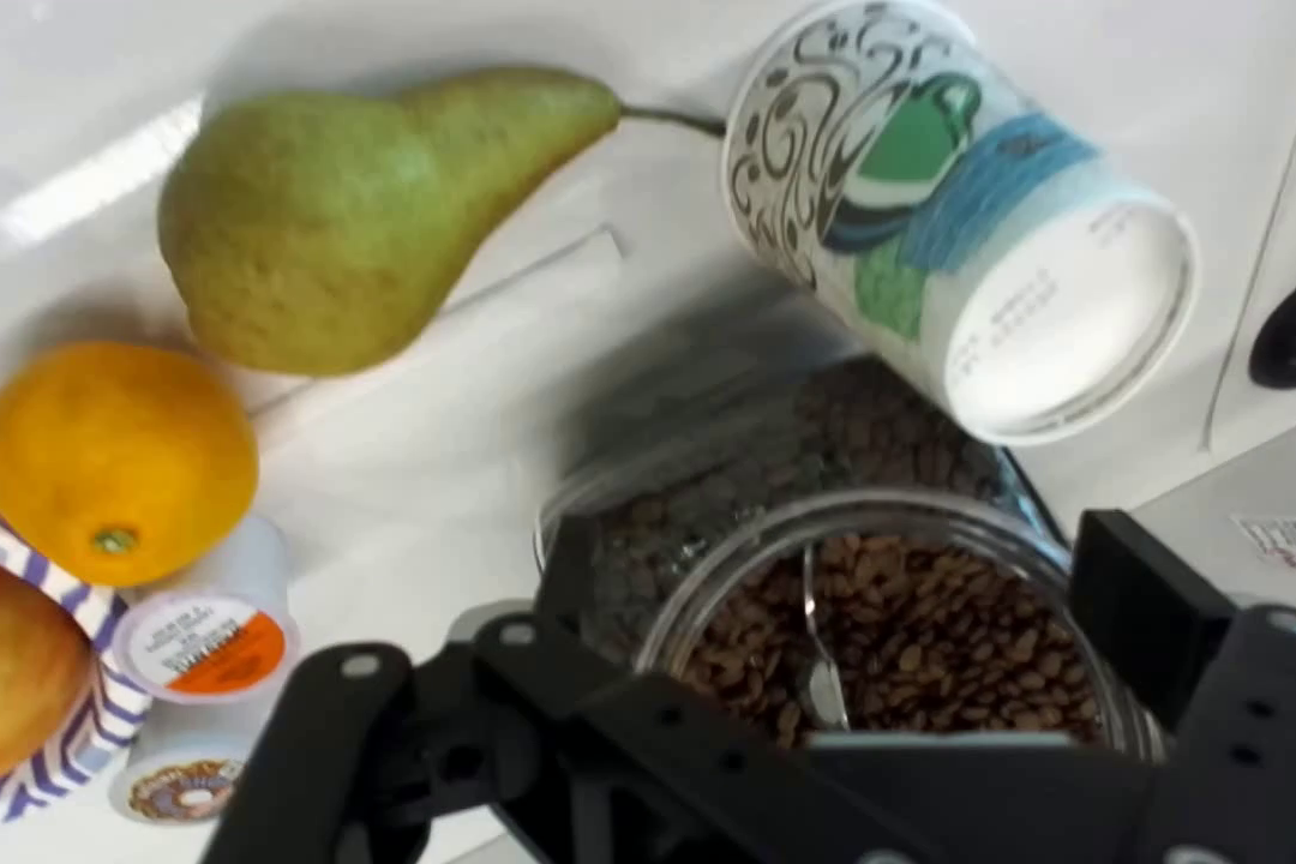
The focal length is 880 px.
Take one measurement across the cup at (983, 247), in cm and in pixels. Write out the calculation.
Actual span ≈ 13.4 cm
Edge pixels: (760, 52), (1140, 384)
Span in the image = √((1140 - 760)² + (384 - 52)²) = 505 px
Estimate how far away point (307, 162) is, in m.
0.187
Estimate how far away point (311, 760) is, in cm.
9.2
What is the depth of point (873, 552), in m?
0.256
